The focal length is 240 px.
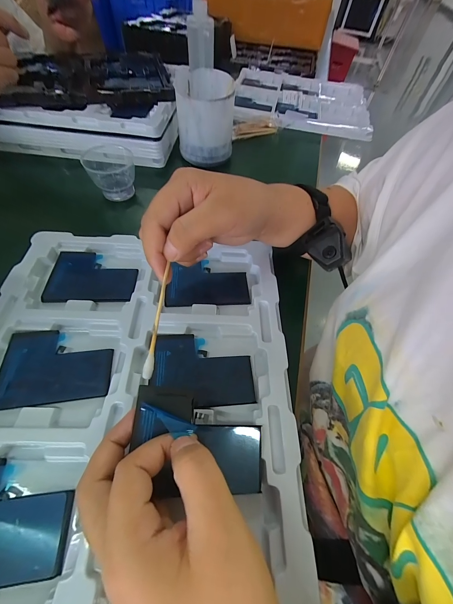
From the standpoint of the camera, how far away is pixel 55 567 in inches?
5.69

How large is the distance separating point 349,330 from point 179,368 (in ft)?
0.472

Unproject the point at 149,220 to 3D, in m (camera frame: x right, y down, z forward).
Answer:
(-0.054, -0.058, 0.168)

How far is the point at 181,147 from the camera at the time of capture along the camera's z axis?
39.0 centimetres

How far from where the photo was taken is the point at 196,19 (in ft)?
1.629

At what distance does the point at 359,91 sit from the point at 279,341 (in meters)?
0.747

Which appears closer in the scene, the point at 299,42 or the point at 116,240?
the point at 116,240

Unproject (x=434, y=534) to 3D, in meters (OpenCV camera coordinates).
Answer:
(0.094, 0.106, 0.108)

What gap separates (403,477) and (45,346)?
280 millimetres

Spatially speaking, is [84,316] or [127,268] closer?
[84,316]

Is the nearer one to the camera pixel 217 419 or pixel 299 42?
pixel 217 419

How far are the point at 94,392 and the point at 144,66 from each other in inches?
22.01

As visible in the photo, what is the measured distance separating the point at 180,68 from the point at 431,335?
614 mm

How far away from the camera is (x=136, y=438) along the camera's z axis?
0.160m

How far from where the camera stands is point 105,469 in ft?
0.470

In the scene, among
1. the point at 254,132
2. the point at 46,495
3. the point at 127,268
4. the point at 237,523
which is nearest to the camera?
the point at 237,523

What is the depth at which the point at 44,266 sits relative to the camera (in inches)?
10.46

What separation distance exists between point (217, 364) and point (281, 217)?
14.6cm

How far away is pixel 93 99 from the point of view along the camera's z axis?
0.377m

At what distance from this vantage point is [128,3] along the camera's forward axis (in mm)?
1485

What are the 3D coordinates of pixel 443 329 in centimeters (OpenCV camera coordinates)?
(11.6, 1.5, 12.8)

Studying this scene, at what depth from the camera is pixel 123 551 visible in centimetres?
10.2

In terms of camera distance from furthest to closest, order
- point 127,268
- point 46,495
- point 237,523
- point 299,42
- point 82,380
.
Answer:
point 299,42
point 127,268
point 82,380
point 46,495
point 237,523
